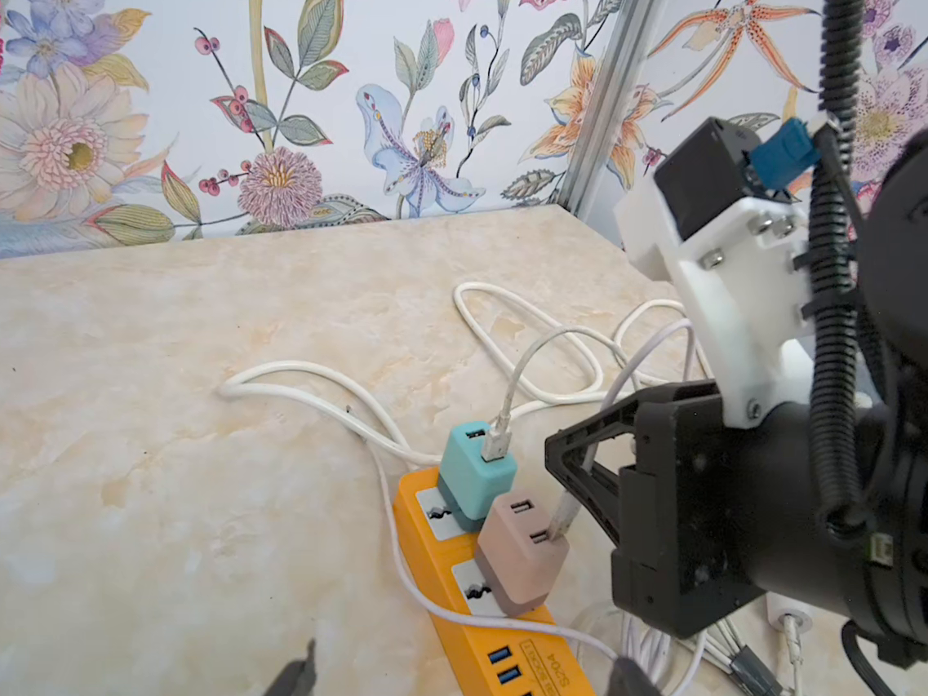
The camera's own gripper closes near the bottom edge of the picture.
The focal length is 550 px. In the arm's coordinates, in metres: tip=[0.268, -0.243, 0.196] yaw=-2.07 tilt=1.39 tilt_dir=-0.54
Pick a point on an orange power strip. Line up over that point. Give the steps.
Orange power strip: at (504, 671)
Spot straight below the gripper: below the picture
Error right in the picture ≈ 0.053 m
Error up in the picture ≈ 0.078 m
Picture right, in the arm's axes = (cos(yaw), sin(yaw)) = (cos(-2.07), sin(-2.07)) = (-0.479, -0.878)
Picture up, in the arm's axes = (-sin(yaw), cos(yaw)) = (0.878, -0.479)
Move = error right × picture right + error up × picture up = 0.053 × (-0.479, -0.878) + 0.078 × (0.878, -0.479) = (0.043, -0.084) m
Target = tip + move = (0.268, -0.243) + (0.043, -0.084) = (0.311, -0.327) m
Length of the move = √(0.043² + (-0.084)²) = 0.094 m
Lined up before the move (within 0.02 m)? 0.094 ≥ 0.02, so no
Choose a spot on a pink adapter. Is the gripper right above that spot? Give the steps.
Pink adapter: at (522, 561)
Spot straight below the gripper: below the picture
Error right in the picture ≈ 0.056 m
Error up in the picture ≈ 0.113 m
Picture right, in the arm's axes = (cos(yaw), sin(yaw)) = (cos(-2.07), sin(-2.07)) = (-0.479, -0.878)
Picture up, in the arm's axes = (-sin(yaw), cos(yaw)) = (0.878, -0.479)
Move = error right × picture right + error up × picture up = 0.056 × (-0.479, -0.878) + 0.113 × (0.878, -0.479) = (0.072, -0.103) m
Target = tip + move = (0.268, -0.243) + (0.072, -0.103) = (0.340, -0.346) m
Length of the move = √(0.072² + (-0.103)²) = 0.126 m
Lined up (within 0.02 m)? 0.126 ≥ 0.02, so no
